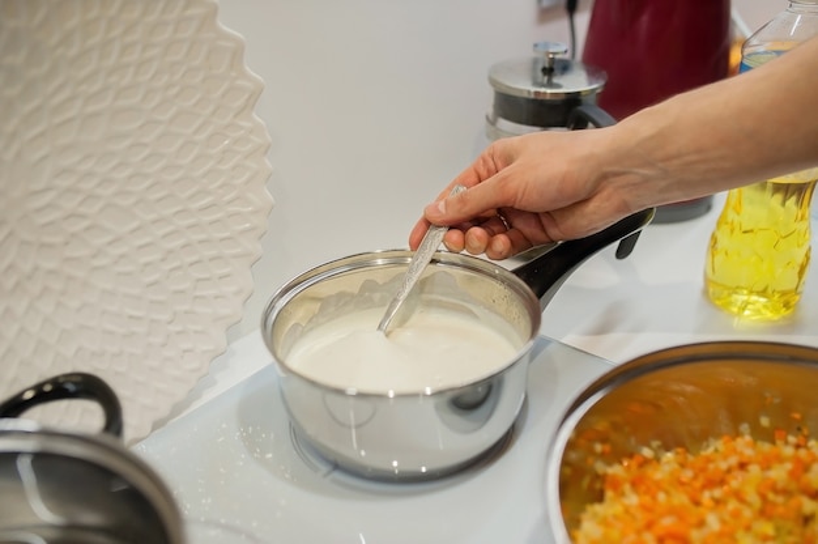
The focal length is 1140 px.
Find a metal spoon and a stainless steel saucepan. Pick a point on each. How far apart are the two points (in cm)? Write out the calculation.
Metal spoon: pixel (416, 267), depth ≈ 71.1 cm
Stainless steel saucepan: pixel (422, 413), depth ≈ 59.9 cm
Offset across the image ≈ 7.8 cm
Depth offset = 71.1 − 59.9 = 11.2 cm
Straight-line distance = √(offset across the image² + depth offset²) = √(7.8² + 11.2²) = 13.6 cm
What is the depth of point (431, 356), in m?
0.672
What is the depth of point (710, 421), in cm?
65.9
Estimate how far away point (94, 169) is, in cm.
64.7
